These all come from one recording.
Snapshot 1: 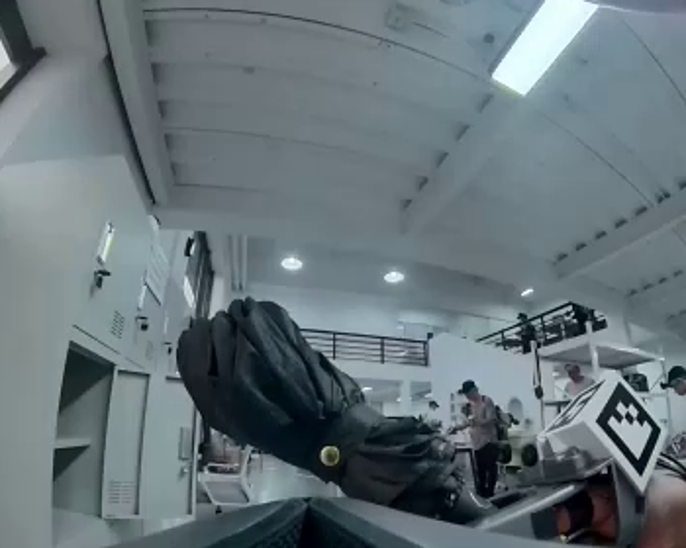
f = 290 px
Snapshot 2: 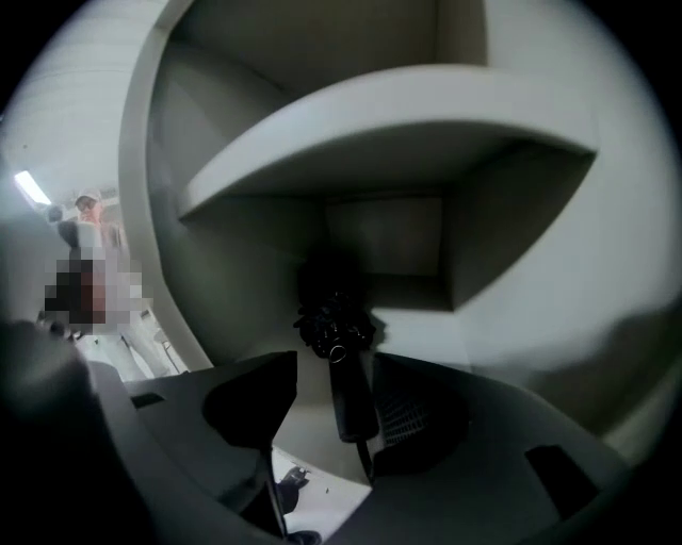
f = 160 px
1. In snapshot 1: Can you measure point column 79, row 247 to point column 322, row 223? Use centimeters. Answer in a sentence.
Taking depth into account, point column 79, row 247 and point column 322, row 223 are 197.2cm apart.
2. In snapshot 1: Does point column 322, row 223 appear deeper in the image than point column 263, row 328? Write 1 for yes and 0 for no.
1
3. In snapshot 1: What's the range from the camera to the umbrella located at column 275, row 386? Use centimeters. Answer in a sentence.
From the lens, the umbrella located at column 275, row 386 is about 19.8cm away.
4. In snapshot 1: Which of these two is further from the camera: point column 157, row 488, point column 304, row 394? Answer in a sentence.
Between point column 304, row 394 and point column 157, row 488, the one that lies farther from the camera is point column 157, row 488.
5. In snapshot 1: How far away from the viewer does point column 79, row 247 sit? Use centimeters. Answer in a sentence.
From the lens, point column 79, row 247 is about 51.3cm away.
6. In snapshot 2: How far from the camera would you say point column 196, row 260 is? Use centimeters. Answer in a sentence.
The z-distance from the camera to point column 196, row 260 is 13.1cm.
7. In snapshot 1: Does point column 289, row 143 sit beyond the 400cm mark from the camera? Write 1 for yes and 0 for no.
0
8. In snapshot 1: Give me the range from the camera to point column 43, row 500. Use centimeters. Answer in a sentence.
Relative to the camera, point column 43, row 500 sits at a depth of 25.9cm.
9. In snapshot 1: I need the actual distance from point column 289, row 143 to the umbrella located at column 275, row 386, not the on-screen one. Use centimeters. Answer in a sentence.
The distance of point column 289, row 143 from the umbrella located at column 275, row 386 is about 205.5cm.
